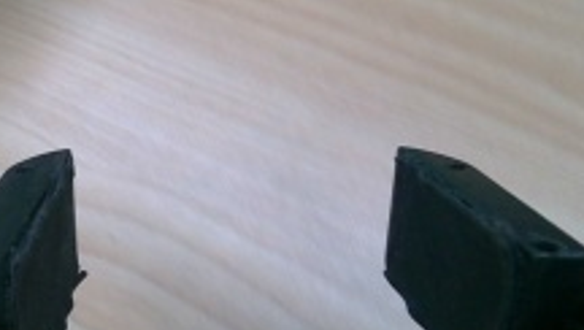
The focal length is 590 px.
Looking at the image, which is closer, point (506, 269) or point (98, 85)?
point (506, 269)

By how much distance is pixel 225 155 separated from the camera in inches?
7.18

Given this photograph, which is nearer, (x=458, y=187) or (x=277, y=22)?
(x=458, y=187)

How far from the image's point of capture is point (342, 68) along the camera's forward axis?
205 mm

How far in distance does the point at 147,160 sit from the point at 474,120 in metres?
0.104

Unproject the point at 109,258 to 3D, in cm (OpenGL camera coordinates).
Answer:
(-5.2, -2.7, -16.1)

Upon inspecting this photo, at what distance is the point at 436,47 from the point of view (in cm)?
21.3

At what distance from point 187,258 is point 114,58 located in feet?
0.261

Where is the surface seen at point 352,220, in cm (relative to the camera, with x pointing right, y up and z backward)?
(1.6, -1.6, -17.6)

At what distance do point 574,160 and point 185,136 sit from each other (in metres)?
0.118

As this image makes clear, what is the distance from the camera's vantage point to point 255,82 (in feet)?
0.650

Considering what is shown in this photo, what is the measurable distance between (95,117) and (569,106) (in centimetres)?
15.2

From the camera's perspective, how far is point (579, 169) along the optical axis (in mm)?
193

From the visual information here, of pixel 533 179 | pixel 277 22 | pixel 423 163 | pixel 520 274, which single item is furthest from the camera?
pixel 277 22

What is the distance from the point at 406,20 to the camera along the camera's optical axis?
0.718 ft

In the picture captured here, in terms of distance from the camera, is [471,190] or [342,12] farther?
[342,12]

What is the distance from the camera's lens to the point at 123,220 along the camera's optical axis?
0.168 meters

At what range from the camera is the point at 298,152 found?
0.609ft

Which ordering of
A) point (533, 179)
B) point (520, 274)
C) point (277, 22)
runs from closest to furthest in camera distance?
point (520, 274) < point (533, 179) < point (277, 22)

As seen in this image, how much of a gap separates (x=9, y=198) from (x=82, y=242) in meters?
0.089

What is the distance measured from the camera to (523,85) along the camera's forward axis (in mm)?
207

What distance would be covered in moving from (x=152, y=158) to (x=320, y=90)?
0.060 metres

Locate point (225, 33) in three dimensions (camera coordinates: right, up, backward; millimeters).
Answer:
(-24, 47, -209)
